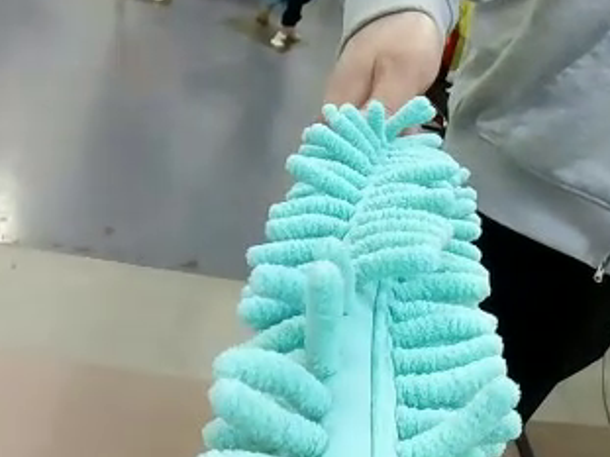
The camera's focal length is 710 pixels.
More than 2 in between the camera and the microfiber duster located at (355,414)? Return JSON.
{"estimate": true}

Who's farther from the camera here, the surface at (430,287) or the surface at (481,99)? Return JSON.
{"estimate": "surface at (481,99)"}

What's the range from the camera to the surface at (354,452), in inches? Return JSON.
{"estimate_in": 4.4}

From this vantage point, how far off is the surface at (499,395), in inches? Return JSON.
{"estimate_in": 4.8}

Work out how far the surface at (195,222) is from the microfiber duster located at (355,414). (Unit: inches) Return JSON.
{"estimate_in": 80.2}

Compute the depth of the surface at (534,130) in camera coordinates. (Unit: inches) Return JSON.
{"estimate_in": 26.2}

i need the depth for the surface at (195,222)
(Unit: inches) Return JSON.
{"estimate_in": 83.8}

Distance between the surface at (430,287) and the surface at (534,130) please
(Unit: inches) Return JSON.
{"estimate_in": 21.9}

